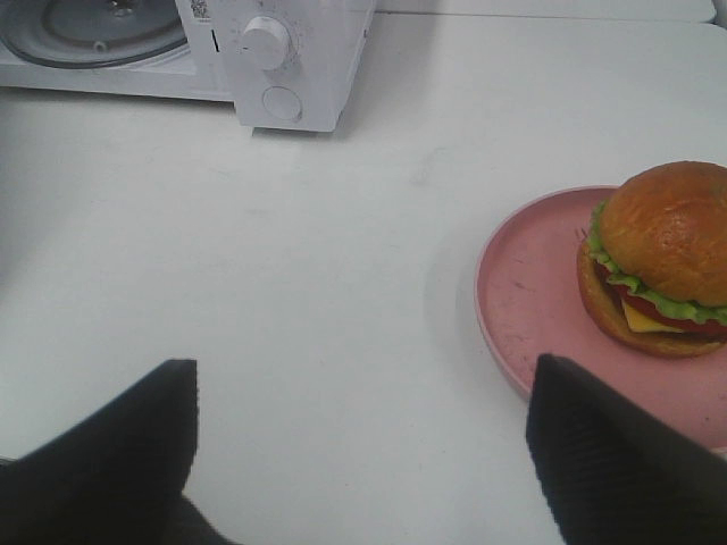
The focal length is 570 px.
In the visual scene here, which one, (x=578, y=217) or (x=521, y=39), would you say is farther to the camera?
(x=521, y=39)

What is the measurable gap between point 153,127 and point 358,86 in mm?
212

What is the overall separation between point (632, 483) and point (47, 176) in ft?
1.865

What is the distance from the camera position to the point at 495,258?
1.369ft

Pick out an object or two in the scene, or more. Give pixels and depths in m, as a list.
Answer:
- pink plate [528,284]: 0.413 m
- burger [659,260]: 0.315 m

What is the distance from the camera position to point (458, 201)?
1.589ft

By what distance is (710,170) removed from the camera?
314 millimetres

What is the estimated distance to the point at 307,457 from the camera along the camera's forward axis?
0.353m

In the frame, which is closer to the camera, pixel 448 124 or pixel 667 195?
pixel 667 195

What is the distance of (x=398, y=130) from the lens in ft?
1.805

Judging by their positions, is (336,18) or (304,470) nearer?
(304,470)

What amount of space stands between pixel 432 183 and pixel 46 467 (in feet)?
1.459

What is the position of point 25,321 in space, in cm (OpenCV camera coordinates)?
(-25.4, 5.3, 42.9)

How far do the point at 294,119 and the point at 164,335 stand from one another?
0.743ft

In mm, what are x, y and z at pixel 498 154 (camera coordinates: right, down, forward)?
(123, -88, 520)

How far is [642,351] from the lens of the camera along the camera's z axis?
1.232ft

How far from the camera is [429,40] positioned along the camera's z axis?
2.132ft

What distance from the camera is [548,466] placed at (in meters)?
0.111
